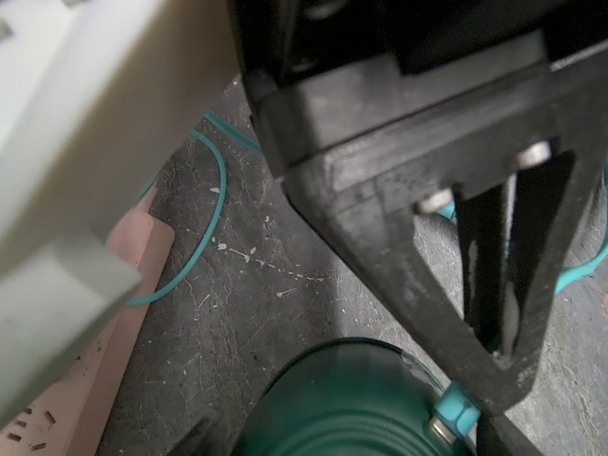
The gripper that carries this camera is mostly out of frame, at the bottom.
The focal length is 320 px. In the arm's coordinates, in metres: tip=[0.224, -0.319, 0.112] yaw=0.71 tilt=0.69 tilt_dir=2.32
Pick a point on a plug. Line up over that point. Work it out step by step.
Plug: at (455, 413)
Going straight down, the gripper lands at: (353, 428)
Error right in the picture ~ 0.026 m
Error up in the picture ~ 0.006 m
Picture right, in the arm's axes = (cos(yaw), sin(yaw)) = (cos(0.71), sin(0.71)) = (0.758, 0.652)
Picture up, in the arm's axes = (-sin(yaw), cos(yaw)) = (-0.652, 0.758)
Move = error right * picture right + error up * picture up = 0.026 * (0.758, 0.652) + 0.006 * (-0.652, 0.758) = (0.016, 0.021) m
New position = tip + move = (0.224, -0.319) + (0.016, 0.021) = (0.240, -0.298) m
Distance to move = sqrt(0.016**2 + 0.021**2) = 0.026 m
Already lined up (within 0.02 m)? 0.026 >= 0.02, so no
